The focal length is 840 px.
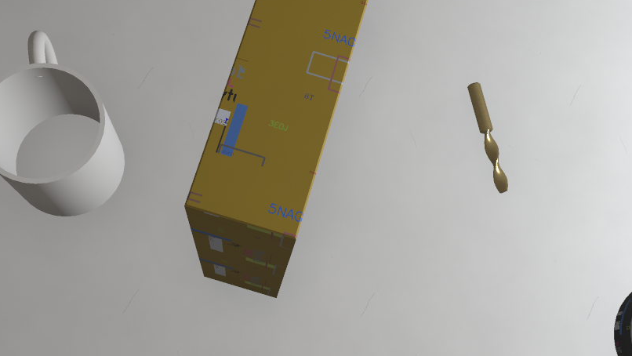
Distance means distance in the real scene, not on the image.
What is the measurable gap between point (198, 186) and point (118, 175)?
0.21 m

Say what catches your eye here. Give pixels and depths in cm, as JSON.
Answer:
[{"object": "mug", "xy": [50, 135], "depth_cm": 58.0}]

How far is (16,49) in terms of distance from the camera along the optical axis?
598 millimetres

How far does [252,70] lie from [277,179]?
2.08 inches

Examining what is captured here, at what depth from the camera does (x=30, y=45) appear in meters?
0.52

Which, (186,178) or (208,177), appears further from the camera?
(186,178)

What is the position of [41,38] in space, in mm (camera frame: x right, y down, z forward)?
(-171, -87, 525)

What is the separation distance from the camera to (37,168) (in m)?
0.57

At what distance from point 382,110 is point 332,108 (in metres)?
0.23

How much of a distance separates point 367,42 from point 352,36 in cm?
23.3

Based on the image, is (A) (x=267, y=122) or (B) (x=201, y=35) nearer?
(A) (x=267, y=122)

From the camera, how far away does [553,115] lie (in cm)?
62.1

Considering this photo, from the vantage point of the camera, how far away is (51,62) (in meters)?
0.56

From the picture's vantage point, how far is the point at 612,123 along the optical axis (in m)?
0.62

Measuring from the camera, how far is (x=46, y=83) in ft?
1.74

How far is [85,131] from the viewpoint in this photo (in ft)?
1.91

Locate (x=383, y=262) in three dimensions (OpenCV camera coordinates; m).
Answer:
(0.046, 0.058, 0.581)

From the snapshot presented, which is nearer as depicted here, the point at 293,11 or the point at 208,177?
the point at 208,177
